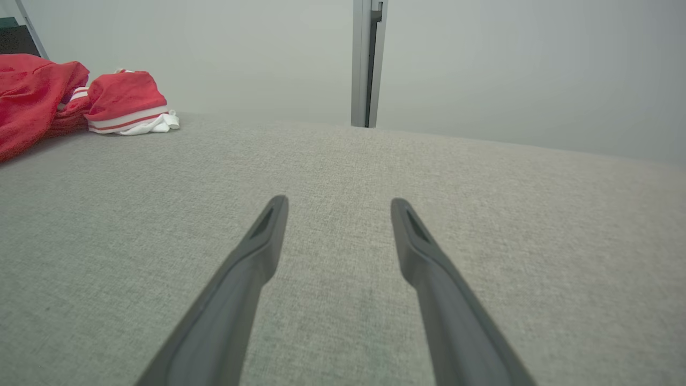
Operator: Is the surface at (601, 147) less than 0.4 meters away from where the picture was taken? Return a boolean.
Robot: false
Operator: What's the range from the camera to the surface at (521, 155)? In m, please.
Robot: about 0.287 meters
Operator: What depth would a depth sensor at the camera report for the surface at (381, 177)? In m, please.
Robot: about 0.230 meters
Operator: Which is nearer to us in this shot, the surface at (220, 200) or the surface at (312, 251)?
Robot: the surface at (312, 251)
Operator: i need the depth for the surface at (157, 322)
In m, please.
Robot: about 0.127 meters
